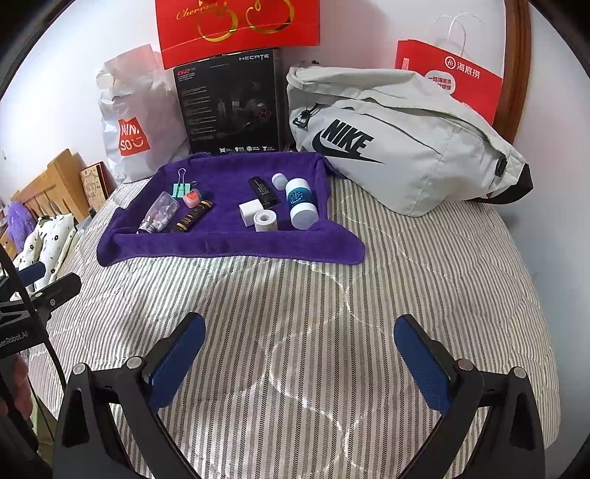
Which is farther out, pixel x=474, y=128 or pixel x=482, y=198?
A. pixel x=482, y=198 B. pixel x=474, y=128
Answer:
A. pixel x=482, y=198
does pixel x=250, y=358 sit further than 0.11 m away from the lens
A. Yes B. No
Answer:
A. Yes
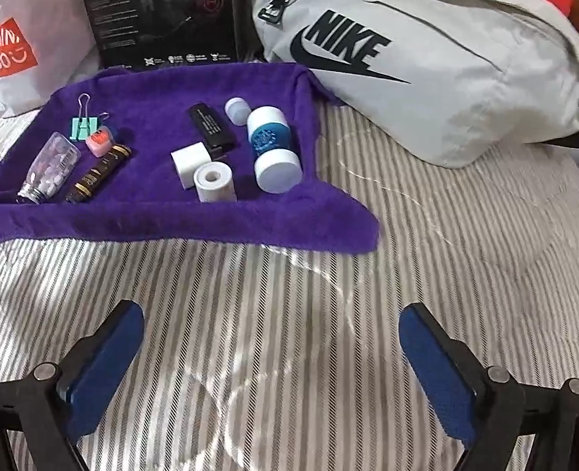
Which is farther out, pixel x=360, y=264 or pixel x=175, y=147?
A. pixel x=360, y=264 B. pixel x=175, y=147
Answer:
B. pixel x=175, y=147
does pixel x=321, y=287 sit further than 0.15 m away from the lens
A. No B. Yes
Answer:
B. Yes
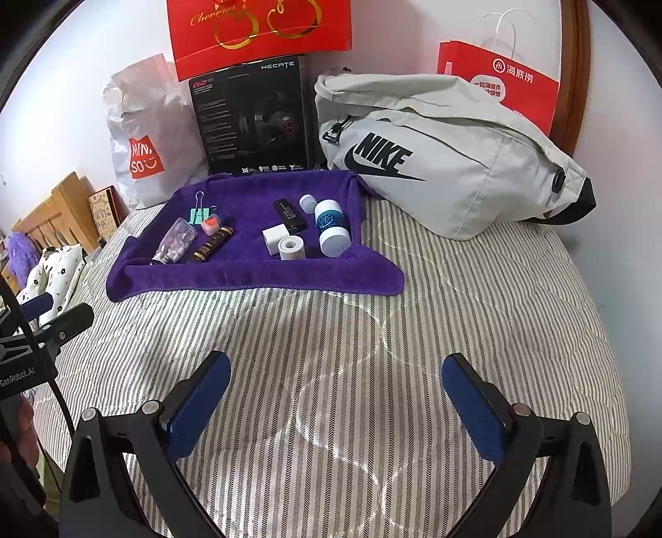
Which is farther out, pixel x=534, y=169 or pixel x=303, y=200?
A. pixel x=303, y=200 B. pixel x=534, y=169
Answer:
A. pixel x=303, y=200
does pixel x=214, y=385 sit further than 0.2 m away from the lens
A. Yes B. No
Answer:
B. No
